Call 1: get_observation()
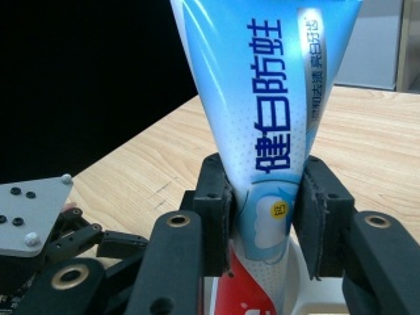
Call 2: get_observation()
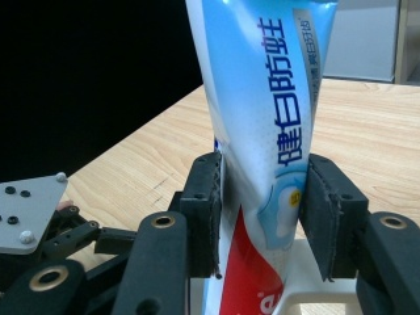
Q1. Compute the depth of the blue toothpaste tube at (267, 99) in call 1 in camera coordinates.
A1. About 7.9 centimetres from the camera.

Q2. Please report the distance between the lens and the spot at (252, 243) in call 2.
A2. Approximately 8.6 centimetres.

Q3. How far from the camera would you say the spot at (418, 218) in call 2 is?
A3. 20.3 centimetres or so.

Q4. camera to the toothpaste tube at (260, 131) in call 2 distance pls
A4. The toothpaste tube at (260, 131) in call 2 sits about 7.9 centimetres away.

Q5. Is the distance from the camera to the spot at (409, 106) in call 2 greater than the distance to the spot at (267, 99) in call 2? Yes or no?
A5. Yes

